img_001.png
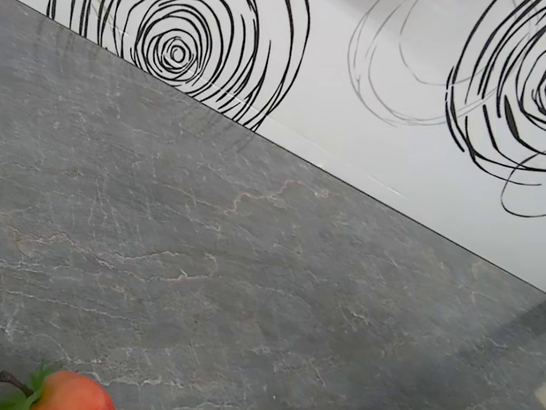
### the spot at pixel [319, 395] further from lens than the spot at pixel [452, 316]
No

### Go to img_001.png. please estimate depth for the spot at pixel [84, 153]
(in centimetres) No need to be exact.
39 centimetres

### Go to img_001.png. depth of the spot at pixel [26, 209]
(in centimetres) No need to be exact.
31 centimetres

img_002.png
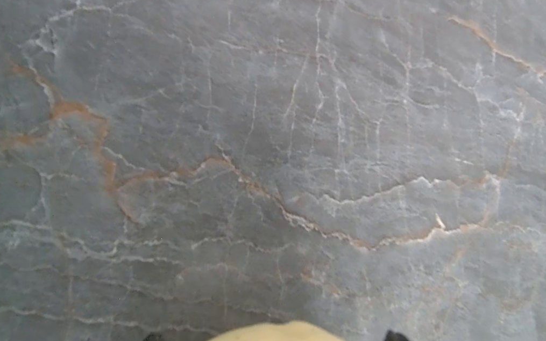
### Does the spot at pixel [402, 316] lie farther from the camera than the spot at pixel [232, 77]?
Yes

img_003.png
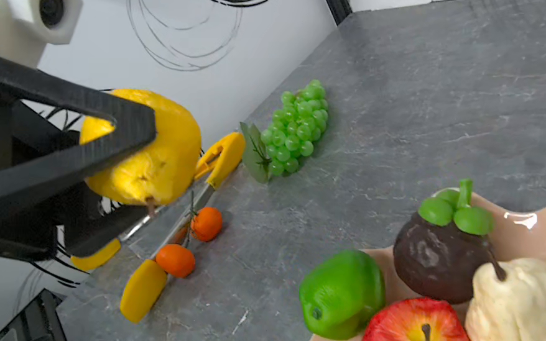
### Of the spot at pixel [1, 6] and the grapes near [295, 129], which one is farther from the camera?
The grapes near [295, 129]

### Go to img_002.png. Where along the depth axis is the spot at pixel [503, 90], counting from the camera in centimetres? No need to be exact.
18 centimetres

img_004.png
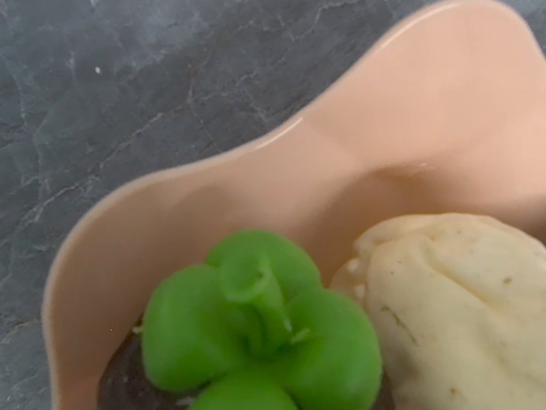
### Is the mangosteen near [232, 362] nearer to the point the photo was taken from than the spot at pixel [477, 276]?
Yes

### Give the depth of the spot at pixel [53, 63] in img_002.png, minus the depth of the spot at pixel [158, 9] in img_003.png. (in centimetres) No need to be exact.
-61 centimetres

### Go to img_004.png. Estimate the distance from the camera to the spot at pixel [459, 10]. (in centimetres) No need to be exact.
11 centimetres

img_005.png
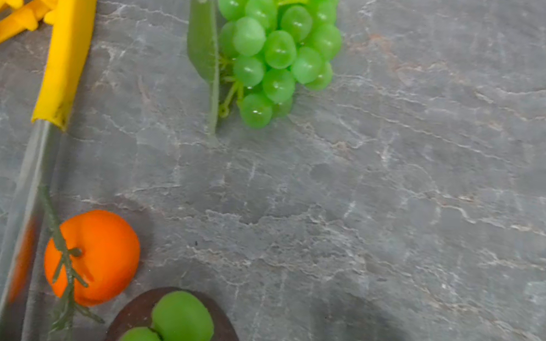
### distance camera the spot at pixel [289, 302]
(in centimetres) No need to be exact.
20 centimetres

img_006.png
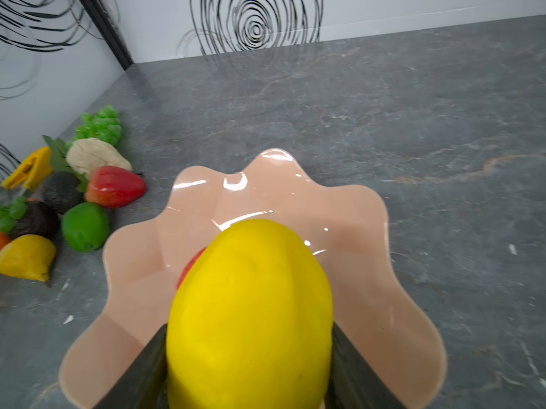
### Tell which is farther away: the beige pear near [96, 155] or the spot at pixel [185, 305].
The beige pear near [96, 155]

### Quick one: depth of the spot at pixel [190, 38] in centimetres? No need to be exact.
59 centimetres

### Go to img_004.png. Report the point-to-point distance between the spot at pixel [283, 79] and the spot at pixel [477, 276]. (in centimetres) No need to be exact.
10 centimetres

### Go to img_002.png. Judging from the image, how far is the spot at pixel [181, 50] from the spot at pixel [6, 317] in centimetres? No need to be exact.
9 centimetres

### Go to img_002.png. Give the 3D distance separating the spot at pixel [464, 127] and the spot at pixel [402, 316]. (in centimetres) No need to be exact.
9 centimetres

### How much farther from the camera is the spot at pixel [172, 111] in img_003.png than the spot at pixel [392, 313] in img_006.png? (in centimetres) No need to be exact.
5 centimetres

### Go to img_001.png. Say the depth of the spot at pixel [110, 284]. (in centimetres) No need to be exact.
32 centimetres

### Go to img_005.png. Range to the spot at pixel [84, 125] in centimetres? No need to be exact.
21 centimetres

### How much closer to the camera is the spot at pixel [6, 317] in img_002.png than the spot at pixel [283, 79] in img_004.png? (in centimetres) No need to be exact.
7 centimetres

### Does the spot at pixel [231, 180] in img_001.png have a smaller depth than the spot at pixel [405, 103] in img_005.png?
No

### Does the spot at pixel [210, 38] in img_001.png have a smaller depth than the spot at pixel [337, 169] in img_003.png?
No

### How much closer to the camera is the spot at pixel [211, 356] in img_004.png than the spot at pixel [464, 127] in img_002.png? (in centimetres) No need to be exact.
9 centimetres

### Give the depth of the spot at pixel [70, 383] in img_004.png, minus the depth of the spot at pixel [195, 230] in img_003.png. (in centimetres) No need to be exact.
-42 centimetres

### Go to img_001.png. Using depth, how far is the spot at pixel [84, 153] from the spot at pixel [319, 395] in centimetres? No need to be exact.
26 centimetres

